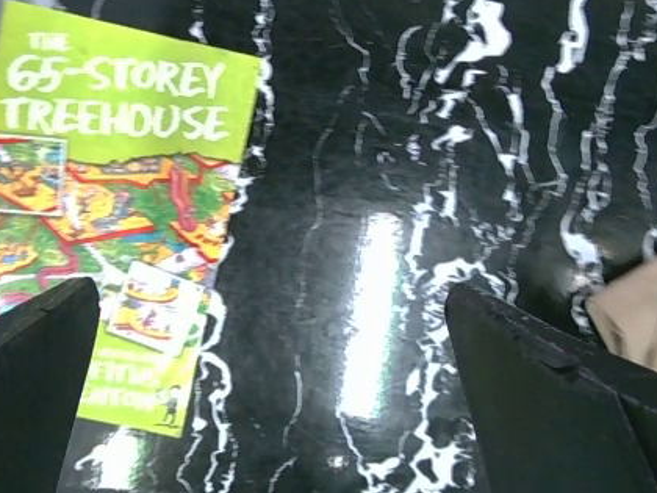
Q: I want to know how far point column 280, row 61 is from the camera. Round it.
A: ~33 cm
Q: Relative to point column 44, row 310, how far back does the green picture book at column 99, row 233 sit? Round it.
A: ~18 cm
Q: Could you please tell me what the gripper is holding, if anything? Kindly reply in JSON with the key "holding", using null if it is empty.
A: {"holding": null}
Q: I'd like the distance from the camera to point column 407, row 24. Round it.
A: ~34 cm
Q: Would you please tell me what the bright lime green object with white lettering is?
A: It is a book titled "The 65-Storey Treehouse".
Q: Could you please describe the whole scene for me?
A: A bright green book with a colourful illustrated cover, titled "The 65-Storey Treehouse", lies on the left of a glossy black surface with white marble-like veins. Two dark gripper fingers reach in from the lower left and lower right, with nothing held between them. Part of a tan or beige object shows at the right edge, and a bright light is reflected in the middle of the surface.
